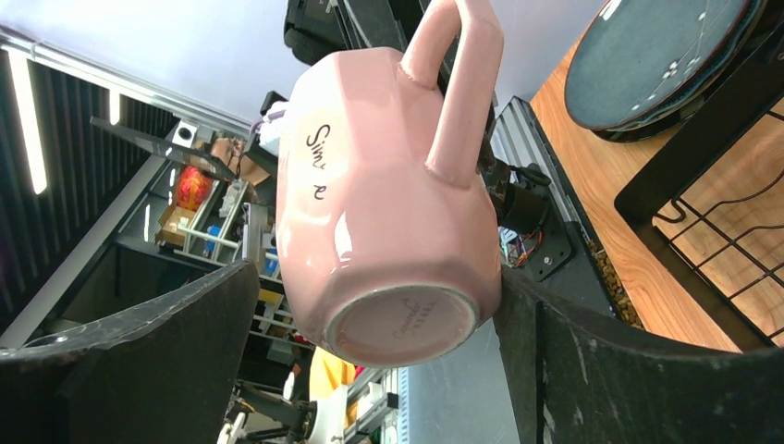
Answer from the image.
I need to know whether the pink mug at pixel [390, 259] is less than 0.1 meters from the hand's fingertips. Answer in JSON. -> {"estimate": true}
